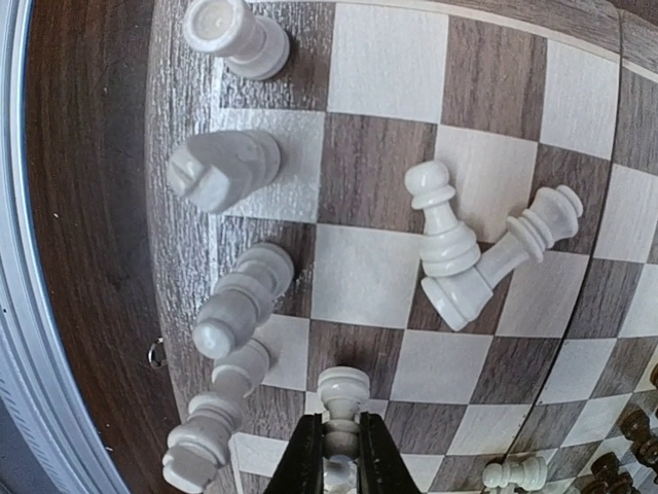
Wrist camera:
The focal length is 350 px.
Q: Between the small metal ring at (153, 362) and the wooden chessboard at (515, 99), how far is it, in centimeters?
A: approximately 17.8 cm
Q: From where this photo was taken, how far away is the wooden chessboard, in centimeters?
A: approximately 8.0 cm
